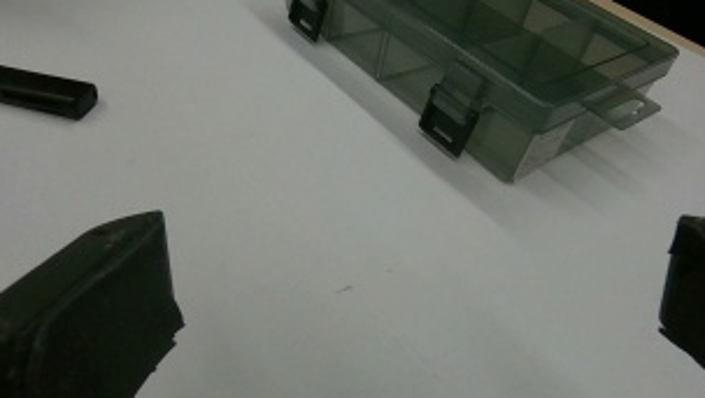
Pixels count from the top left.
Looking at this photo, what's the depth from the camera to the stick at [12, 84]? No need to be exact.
Maybe 22 centimeters.
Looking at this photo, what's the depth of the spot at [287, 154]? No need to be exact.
Maybe 23 centimeters.
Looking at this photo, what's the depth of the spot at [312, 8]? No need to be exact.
Maybe 29 centimeters.
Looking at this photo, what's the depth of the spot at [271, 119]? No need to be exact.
Maybe 24 centimeters.
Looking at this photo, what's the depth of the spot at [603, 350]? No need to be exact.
Maybe 18 centimeters.
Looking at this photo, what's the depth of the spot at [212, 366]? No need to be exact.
Maybe 15 centimeters.
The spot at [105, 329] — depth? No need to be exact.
Roughly 7 centimeters from the viewpoint.
